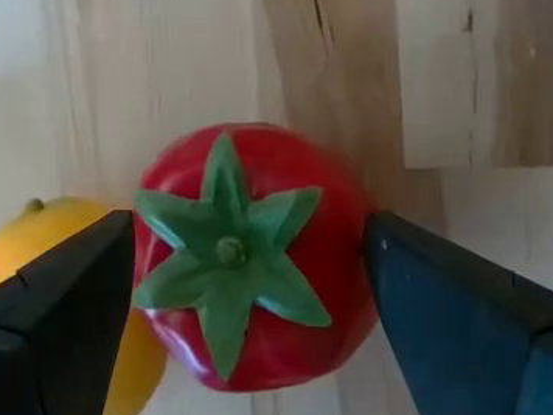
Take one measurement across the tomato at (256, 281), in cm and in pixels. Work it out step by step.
Actual span ≈ 5.9 cm
Edge pixels: (256, 125), (256, 389)
Span in pixels = 389 - 125 = 264 px
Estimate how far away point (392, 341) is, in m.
0.09
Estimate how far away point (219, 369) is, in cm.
10.3
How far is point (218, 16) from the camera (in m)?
0.17
